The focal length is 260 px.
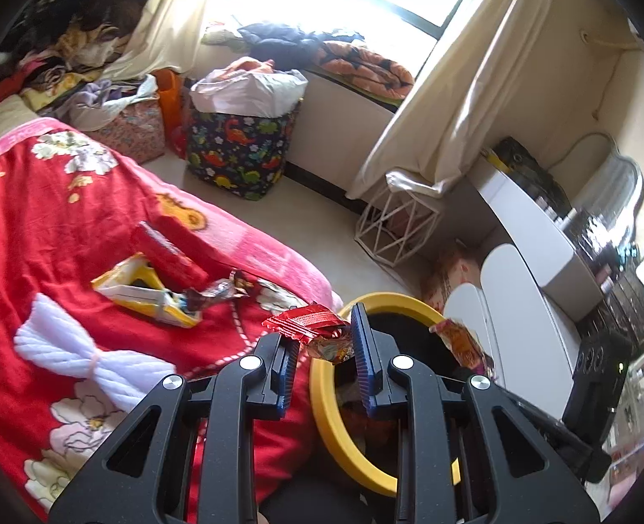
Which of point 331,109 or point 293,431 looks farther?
point 331,109

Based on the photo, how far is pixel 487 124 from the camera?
87.8 cm

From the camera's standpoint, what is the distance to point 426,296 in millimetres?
1213

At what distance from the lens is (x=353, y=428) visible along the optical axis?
37.1 cm

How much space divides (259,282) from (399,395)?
224mm

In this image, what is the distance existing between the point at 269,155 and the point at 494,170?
99.5cm

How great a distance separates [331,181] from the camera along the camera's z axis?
1455mm

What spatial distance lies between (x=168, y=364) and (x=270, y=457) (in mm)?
115

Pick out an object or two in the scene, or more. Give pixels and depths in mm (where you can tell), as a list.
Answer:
- crumpled red snack wrapper [311, 323]
- yellow packet [144, 297]: 193 mm
- red tube [169, 254]: 215 mm
- white yarn bow [85, 359]
- dinosaur-print basket [240, 154]: 985 mm
- white wire stool [394, 227]

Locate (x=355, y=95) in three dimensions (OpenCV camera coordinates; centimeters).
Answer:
(17.0, -84.9, 110.6)

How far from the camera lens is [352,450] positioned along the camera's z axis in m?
0.175

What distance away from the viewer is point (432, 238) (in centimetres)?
139.6

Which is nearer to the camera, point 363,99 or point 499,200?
point 499,200

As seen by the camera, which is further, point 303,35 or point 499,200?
point 303,35

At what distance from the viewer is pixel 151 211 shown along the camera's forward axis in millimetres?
258

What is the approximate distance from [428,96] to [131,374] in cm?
127.1

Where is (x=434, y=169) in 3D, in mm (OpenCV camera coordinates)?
(534, -435, 1073)

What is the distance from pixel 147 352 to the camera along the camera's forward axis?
170 millimetres
